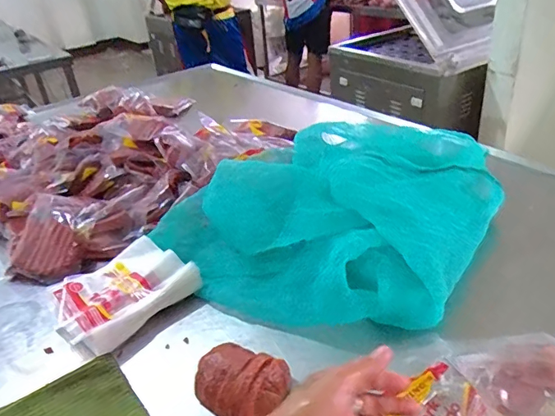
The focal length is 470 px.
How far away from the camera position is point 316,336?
63.2cm

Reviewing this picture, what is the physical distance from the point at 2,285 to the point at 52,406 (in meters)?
0.314

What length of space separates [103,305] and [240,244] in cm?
21.8

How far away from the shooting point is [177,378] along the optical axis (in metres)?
0.649

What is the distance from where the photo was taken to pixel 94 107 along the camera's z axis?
1.518 m

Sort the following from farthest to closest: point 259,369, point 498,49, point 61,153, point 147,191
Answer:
point 498,49 > point 61,153 > point 147,191 > point 259,369

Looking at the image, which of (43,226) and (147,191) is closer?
(43,226)

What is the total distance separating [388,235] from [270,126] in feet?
1.587

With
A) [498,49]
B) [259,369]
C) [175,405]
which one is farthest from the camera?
[498,49]

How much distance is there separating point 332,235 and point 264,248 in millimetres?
103

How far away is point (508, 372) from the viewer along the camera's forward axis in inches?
21.52

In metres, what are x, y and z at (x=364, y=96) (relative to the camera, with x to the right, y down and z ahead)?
(0.410, -0.524, 2.202)

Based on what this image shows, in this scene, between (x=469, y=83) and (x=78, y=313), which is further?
(x=469, y=83)

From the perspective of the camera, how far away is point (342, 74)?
223.9 cm

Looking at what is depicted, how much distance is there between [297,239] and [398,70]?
4.832 feet

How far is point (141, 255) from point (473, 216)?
0.551 m

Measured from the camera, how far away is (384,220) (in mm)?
734

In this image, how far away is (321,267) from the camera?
65.2 centimetres

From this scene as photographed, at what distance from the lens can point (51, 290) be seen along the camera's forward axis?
72.1cm

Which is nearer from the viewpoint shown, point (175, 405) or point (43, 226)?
point (175, 405)

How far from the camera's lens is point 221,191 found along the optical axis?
0.773 m

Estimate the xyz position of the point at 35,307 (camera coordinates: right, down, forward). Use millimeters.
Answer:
(-378, 155, 734)

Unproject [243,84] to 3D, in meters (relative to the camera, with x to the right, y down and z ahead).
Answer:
(-0.150, -0.544, 2.061)
